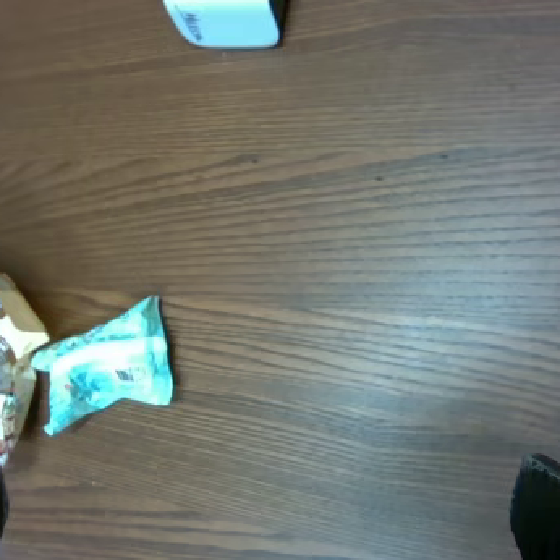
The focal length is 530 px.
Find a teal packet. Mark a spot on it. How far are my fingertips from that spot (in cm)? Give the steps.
Where the fingertips would meet: pixel (254, 481), depth ~ 9.5 cm
Teal packet: pixel (107, 364), depth ~ 40.8 cm
Forward = object depth - fingertip depth = 40.8 - 9.5 = 31.3 cm
Right of the fingertips ~ -11.5 cm
Down from the fingertips ~ 2.4 cm
Total distance = sqrt(forward**2 + right**2 + down**2) = sqrt(31.3**2 + (-11.5)**2 + 2.4**2) = 33.4 cm
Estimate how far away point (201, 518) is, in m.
0.40
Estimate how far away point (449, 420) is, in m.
0.35
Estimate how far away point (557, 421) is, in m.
0.33
